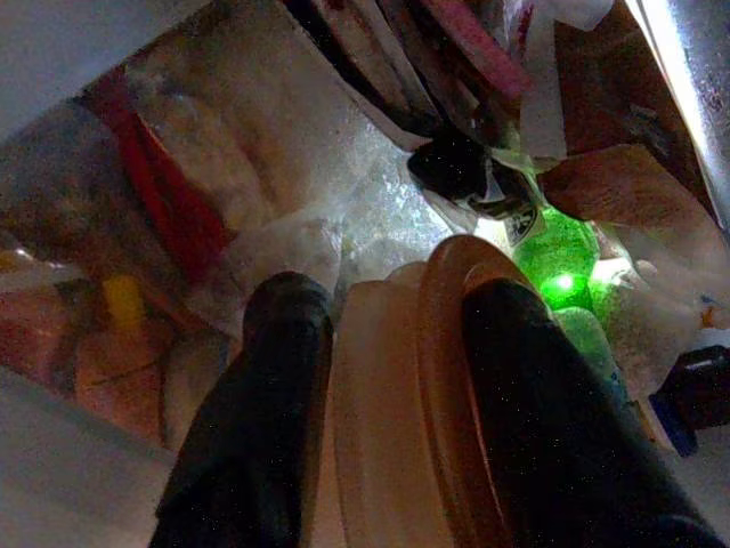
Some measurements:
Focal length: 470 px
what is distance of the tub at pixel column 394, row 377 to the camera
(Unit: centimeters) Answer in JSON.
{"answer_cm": 8.7}
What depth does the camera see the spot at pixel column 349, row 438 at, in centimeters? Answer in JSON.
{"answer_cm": 8.5}
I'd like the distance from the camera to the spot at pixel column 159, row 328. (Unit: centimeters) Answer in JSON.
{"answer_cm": 28.4}
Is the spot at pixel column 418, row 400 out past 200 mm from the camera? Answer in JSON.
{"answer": false}
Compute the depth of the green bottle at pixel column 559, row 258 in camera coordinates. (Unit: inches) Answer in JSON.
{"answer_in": 14.6}
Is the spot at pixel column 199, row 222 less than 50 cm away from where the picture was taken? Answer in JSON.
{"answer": true}
